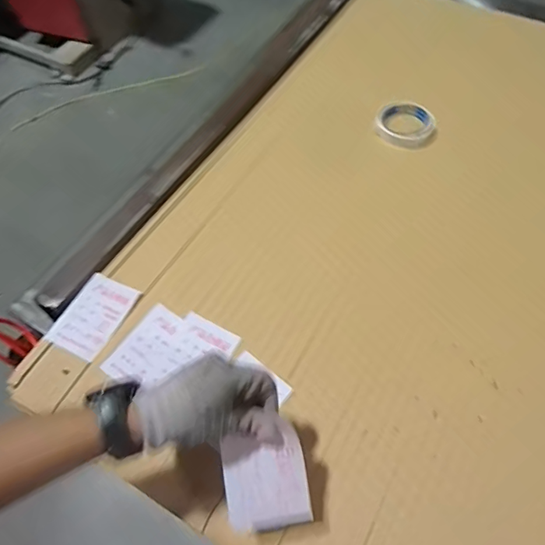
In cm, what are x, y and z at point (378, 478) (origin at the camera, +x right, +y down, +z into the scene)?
(11.0, 21.5, 46.9)

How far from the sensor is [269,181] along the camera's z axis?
69.6 cm

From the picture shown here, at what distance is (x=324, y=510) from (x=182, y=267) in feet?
1.126

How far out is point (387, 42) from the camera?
88.4 cm

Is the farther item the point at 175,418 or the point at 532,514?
the point at 532,514

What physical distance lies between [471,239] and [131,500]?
132.9 centimetres

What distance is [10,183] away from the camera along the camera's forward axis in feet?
6.586

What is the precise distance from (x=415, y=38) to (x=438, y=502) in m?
0.815

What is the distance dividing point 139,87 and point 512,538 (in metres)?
2.300

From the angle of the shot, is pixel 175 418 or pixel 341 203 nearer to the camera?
pixel 175 418

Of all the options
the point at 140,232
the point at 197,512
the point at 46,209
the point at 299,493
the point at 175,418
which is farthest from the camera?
the point at 46,209

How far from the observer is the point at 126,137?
7.198 ft

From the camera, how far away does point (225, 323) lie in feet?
1.886

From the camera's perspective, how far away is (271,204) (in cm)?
66.9

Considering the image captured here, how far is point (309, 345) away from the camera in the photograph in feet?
1.812

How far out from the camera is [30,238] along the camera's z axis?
2.031 metres

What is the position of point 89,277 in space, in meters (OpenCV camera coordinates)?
(-0.244, 0.006, 0.613)

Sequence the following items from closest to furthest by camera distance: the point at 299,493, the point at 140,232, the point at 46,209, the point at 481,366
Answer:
the point at 299,493 < the point at 481,366 < the point at 140,232 < the point at 46,209

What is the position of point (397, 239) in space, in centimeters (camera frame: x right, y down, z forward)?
(17.3, -4.5, 62.5)

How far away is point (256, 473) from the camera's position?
0.421m

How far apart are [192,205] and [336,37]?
0.480 m

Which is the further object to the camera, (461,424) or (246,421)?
(461,424)

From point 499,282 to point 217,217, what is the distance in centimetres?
39.3
